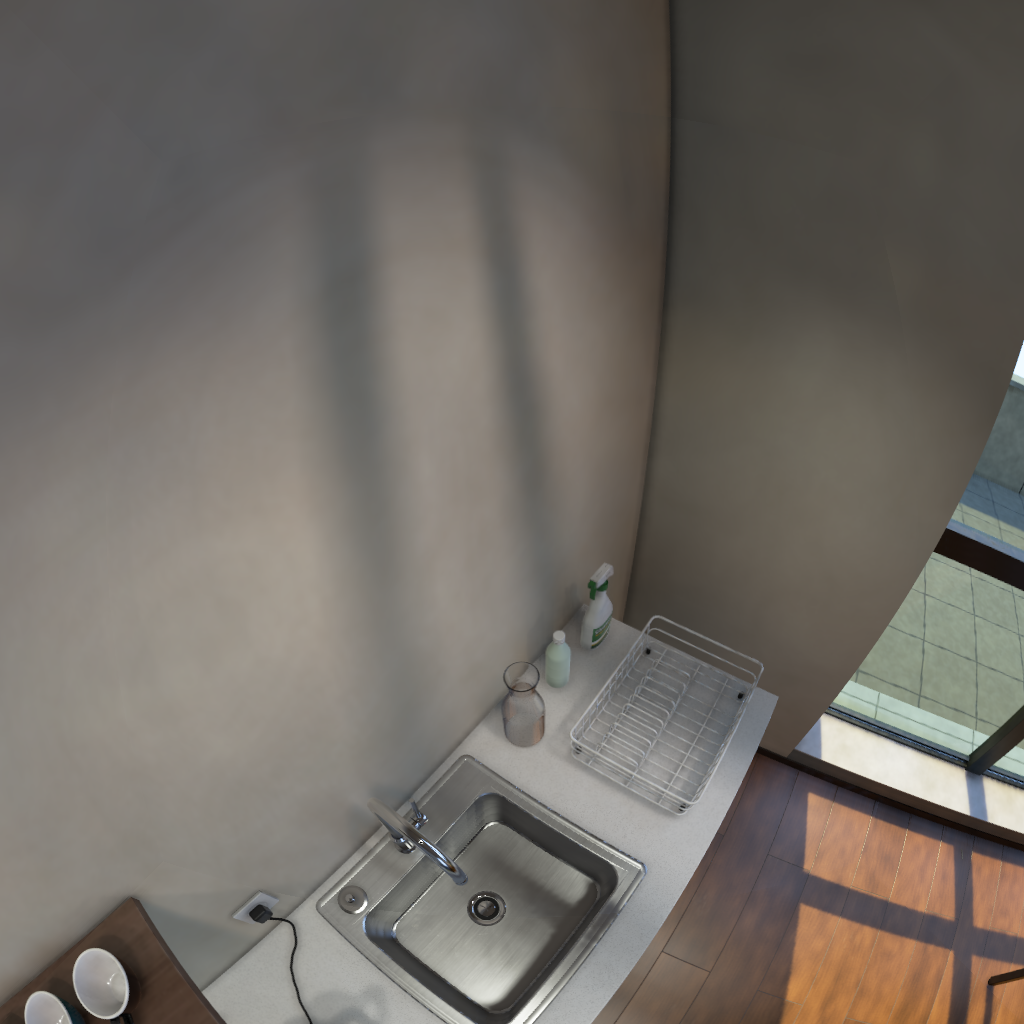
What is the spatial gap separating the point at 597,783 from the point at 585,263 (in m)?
1.084

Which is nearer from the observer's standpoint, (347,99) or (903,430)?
(347,99)

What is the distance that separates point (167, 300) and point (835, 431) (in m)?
1.317

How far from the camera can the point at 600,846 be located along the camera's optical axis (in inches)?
36.71

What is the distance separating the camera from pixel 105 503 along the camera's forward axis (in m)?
0.360

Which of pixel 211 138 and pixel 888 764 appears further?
pixel 888 764

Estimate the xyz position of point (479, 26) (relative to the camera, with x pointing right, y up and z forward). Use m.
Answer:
(-0.041, 0.610, 0.445)

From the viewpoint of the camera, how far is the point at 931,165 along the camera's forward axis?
61.9cm

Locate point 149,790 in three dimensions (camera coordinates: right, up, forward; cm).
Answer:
(-45.3, -34.8, 46.8)

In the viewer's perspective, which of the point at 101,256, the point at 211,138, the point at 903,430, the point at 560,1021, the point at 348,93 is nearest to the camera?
the point at 101,256

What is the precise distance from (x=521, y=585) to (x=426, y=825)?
585 mm

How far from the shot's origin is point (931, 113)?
1.809ft

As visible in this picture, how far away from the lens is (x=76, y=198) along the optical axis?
24.1 cm

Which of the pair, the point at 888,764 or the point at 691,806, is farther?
the point at 888,764

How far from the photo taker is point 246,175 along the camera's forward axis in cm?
35.0

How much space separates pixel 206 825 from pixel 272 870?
0.253 meters

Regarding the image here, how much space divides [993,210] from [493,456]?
1.148m

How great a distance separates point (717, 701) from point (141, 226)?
1.414m

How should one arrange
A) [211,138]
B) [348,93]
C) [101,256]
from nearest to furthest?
[101,256], [211,138], [348,93]

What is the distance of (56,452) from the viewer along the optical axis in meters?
0.307

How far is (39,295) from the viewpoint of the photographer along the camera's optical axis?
0.250 meters

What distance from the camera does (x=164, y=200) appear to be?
0.303m

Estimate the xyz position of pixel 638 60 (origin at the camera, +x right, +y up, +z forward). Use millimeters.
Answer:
(247, 881, 715)
